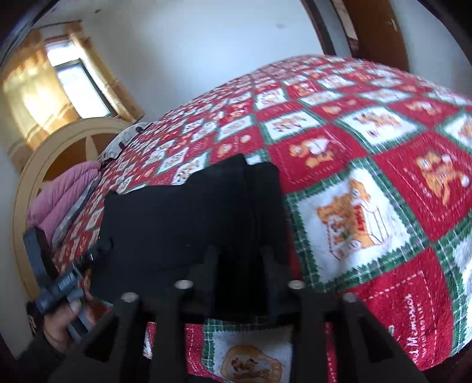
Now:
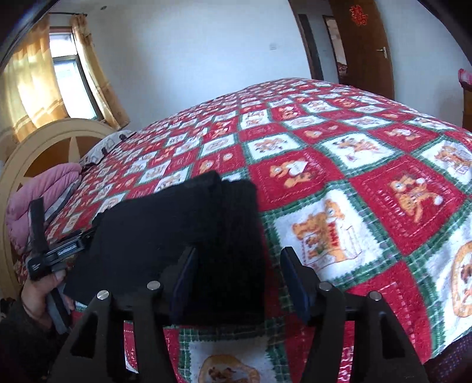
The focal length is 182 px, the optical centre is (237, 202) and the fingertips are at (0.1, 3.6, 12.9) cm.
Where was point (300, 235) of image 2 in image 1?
[324, 219]
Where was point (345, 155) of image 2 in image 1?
[367, 131]
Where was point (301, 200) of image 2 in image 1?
[324, 181]
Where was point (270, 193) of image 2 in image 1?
[292, 174]
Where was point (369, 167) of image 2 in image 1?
[392, 144]
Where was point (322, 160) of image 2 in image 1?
[343, 136]
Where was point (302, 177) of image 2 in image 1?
[324, 156]
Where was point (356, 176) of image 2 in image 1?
[379, 153]
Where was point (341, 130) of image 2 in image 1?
[360, 104]
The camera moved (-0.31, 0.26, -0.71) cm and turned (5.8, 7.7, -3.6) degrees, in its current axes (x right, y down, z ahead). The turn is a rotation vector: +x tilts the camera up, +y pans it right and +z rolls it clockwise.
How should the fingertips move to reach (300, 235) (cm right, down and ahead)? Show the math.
Same point in image 1: (324, 219)
Lens distortion: small
With the camera's turn undone = (324, 219) rotated by (-5.8, -7.7, 3.6) degrees = (295, 241)
Parallax in y = 241 − 235 = 6 px, too small to triangulate
Estimated depth ≈ 13.8 cm
Right of the camera ≈ 5.0 cm
Down from the camera ≈ 2.6 cm
From the fingertips = (right, down, depth) − fingertips = (5.0, 2.6, 13.8) − (0.1, 3.6, 12.9) = (4.9, -1.0, 0.9) cm
Between the fingers? maybe
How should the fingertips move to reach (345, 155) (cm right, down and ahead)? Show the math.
Same point in image 1: (367, 131)
Lens distortion: too large to triangulate
Estimated depth ≈ 17.7 cm
Right of the camera ≈ 12.4 cm
Down from the camera ≈ -5.4 cm
From the fingertips = (right, down, depth) − fingertips = (12.4, -5.4, 17.7) − (0.1, 3.6, 12.9) = (12.3, -9.0, 4.8) cm
Between the fingers? no
